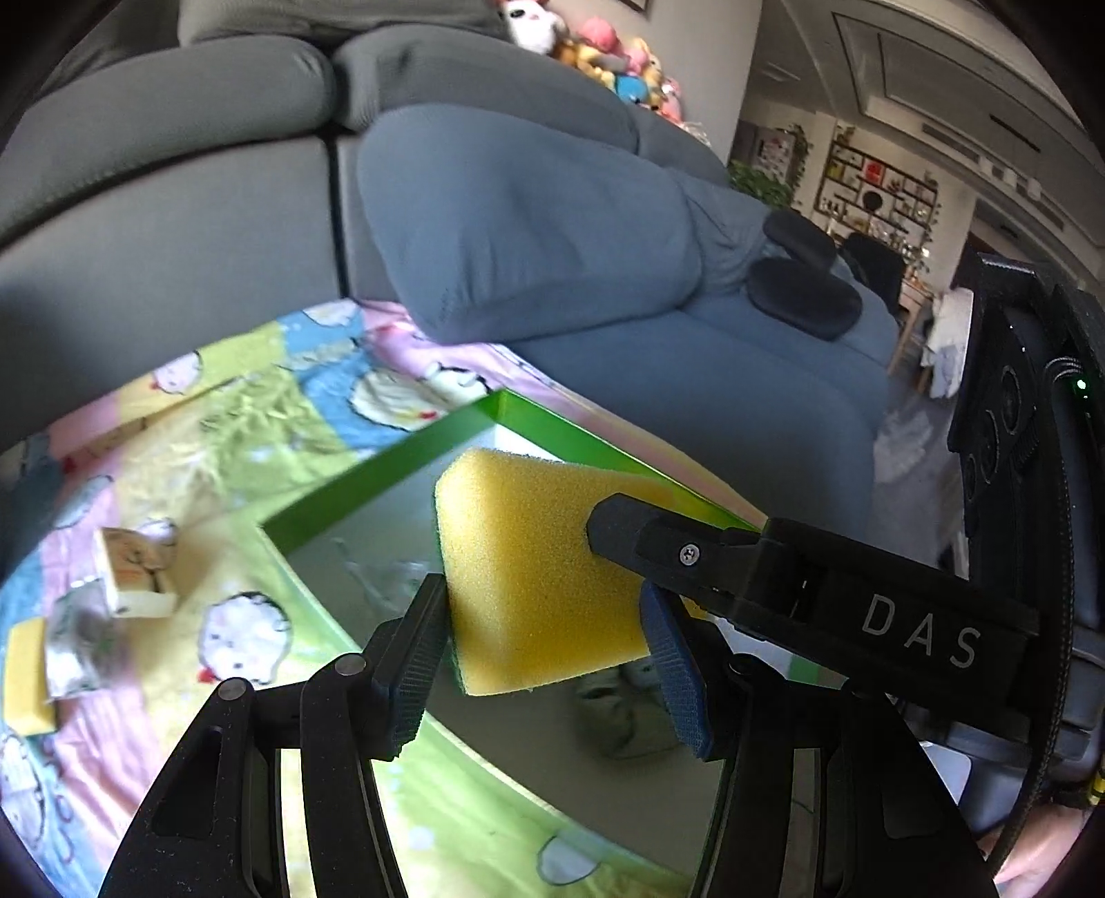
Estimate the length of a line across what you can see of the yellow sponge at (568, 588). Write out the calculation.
Real size ≈ 6.3 cm
Edge pixels: (551, 462), (580, 674)
Apparent size = √((580 - 551)² + (674 - 462)²) = 214 px
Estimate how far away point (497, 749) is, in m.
0.19
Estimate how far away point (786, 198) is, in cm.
152.9
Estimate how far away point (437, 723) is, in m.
0.14
